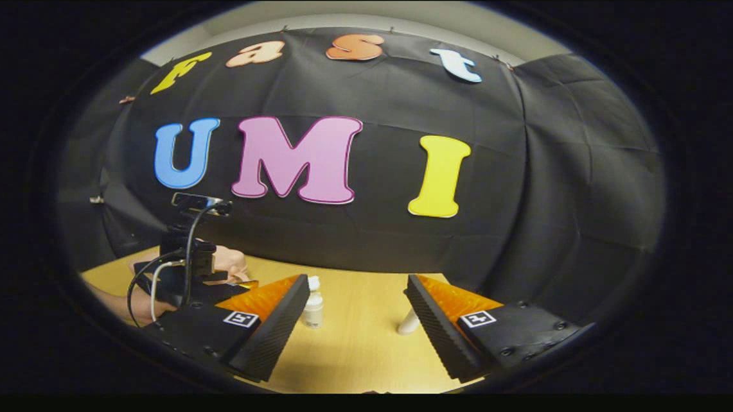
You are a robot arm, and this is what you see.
The photo places point <507, 208> at a depth of 544 millimeters.
The camera is separated from point <462, 283> by 633 millimeters.
In camera coordinates, point <366, 114> has a depth of 445 millimeters.
Of point <450, 215> and point <304, 133>, the one nearer the lens is point <304, 133>.
A string stretched from point <507, 208> to point <304, 133> would measure 701 millimeters.
The estimated depth of point <458, 89> from the camera is 430 millimeters.
The distance separating point <367, 167> and point <458, 89> is roughly 422 millimeters.
In camera coordinates, point <367, 167> has a depth of 485 millimeters.
